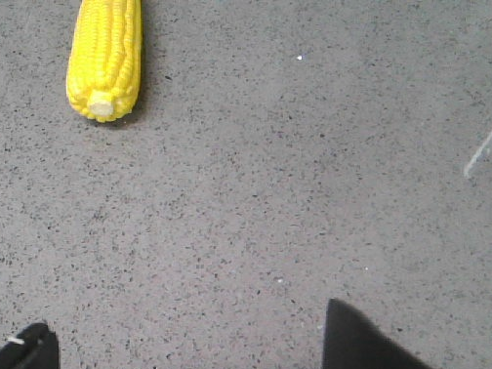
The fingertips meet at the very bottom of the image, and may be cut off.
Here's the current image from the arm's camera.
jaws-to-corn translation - 5.9 centimetres to the left, 6.0 centimetres up, 24.2 centimetres forward
